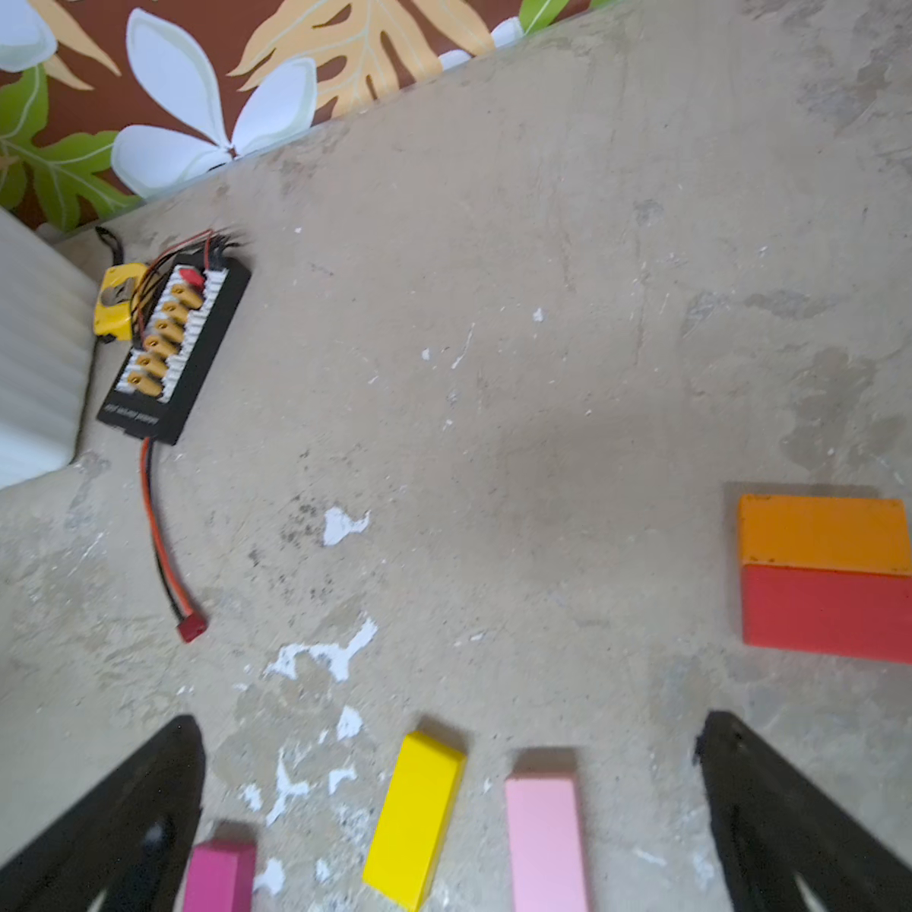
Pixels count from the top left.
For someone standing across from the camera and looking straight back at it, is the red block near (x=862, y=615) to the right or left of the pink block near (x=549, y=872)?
left
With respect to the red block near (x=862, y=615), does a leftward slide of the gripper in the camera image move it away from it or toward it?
away from it
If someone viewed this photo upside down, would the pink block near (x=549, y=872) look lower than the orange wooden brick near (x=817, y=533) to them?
no
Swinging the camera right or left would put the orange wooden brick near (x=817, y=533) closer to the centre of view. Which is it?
right
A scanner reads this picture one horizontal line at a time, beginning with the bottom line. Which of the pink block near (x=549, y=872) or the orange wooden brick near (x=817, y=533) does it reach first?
the pink block
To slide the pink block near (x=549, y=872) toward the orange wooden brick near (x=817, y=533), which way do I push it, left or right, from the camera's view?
right
